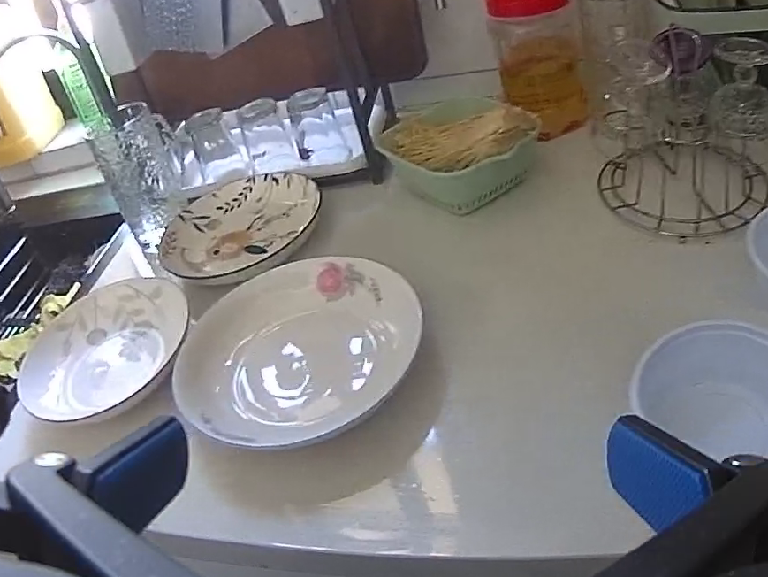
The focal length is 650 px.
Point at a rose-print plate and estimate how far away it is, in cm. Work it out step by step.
Position in the image: (300, 351)
Opposite edges: (174, 396), (422, 313)
Size in the image = √((422 - 174)² + (396 - 313)²) = 262 px
Actual size ≈ 20.0 cm
Distance from the camera = focal length · actual size / size in the image = 650 · 20.0 / 262 = 49.6 cm
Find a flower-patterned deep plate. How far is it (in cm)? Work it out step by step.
Position in the image: (240, 227)
Opposite edges: (160, 250), (319, 206)
Size in the image = √((319 - 160)² + (250 - 206)²) = 165 px
Actual size ≈ 17.8 cm
Distance from the camera = focal length · actual size / size in the image = 650 · 17.8 / 165 = 70.1 cm
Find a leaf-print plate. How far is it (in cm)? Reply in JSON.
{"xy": [103, 349], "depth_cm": 58.3}
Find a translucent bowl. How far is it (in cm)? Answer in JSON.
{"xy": [725, 391], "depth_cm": 39.2}
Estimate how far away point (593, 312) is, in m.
0.48
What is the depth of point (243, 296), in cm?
54.8
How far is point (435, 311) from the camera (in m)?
0.53
